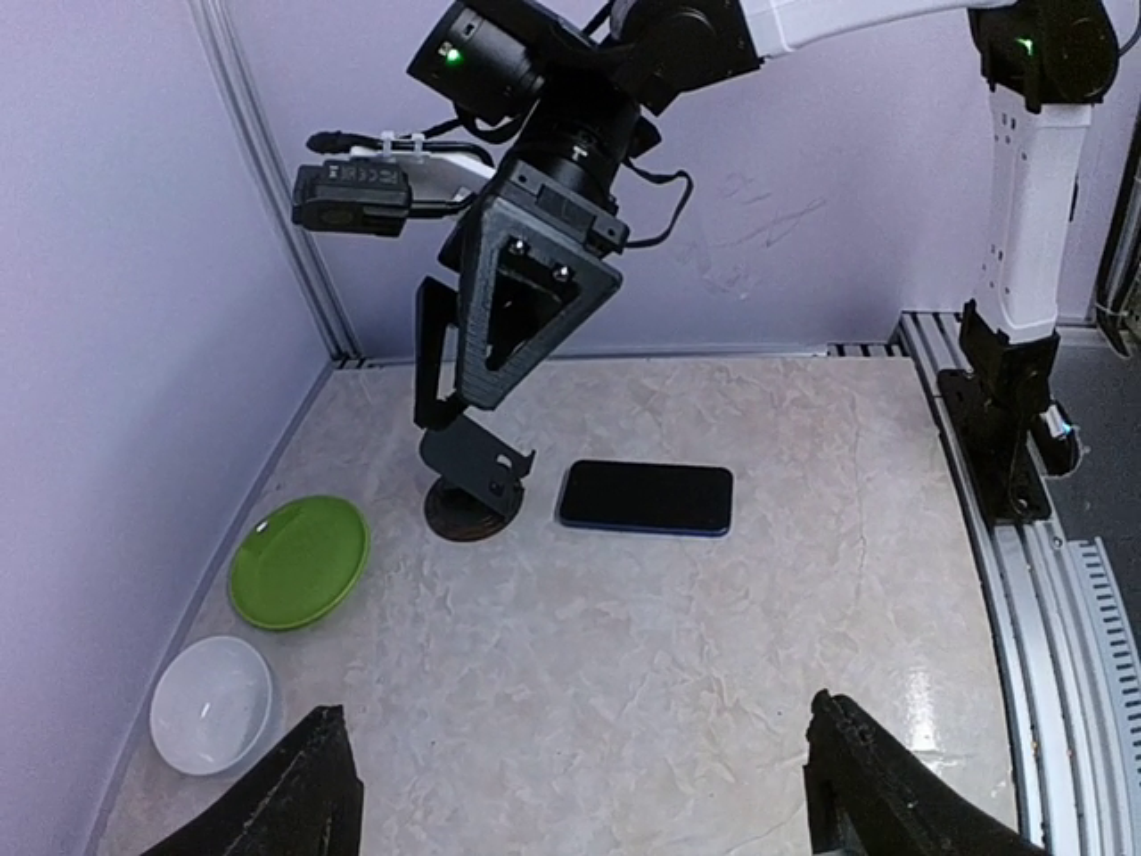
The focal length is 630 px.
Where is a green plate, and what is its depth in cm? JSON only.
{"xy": [303, 557], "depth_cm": 55.0}
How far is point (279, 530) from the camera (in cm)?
57.2
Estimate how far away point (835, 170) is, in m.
0.581
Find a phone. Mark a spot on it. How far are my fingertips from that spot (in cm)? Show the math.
Where the fingertips would meet: at (580, 740), depth ≈ 9.4 cm
Phone: at (608, 494), depth ≈ 55.0 cm
Forward = object depth − fingertip depth = 55.0 − 9.4 = 45.6 cm
Right of the fingertips ≈ 3.1 cm
Down from the fingertips ≈ 0.7 cm
Straight-line distance = √(forward² + right² + down²) = √(45.6² + 3.1² + 0.7²) = 45.7 cm
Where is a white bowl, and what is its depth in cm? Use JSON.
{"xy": [216, 714], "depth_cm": 41.6}
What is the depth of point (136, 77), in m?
0.448
